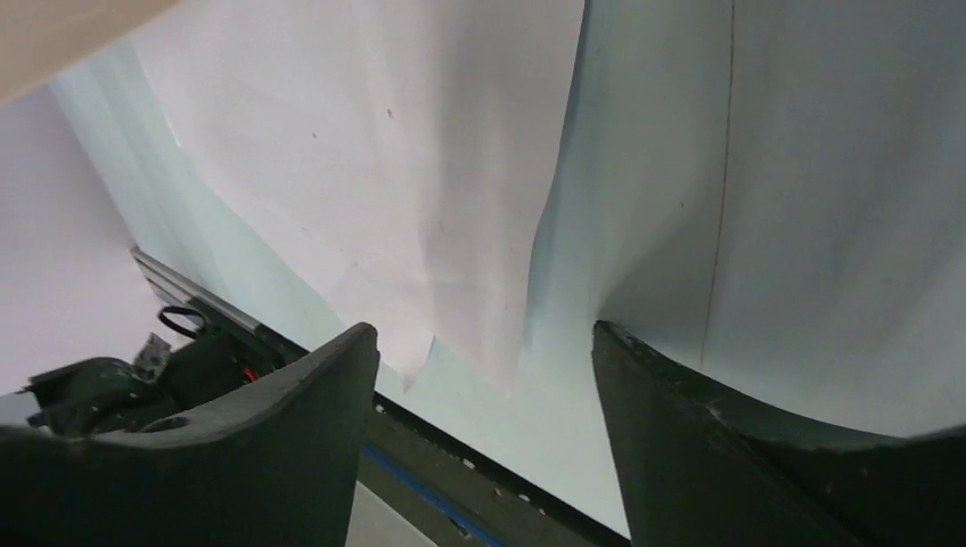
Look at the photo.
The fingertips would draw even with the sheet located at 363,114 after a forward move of 7 cm.
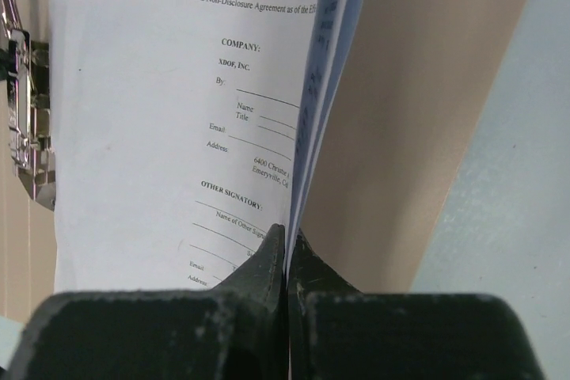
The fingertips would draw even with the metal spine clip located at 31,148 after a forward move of 6 cm.
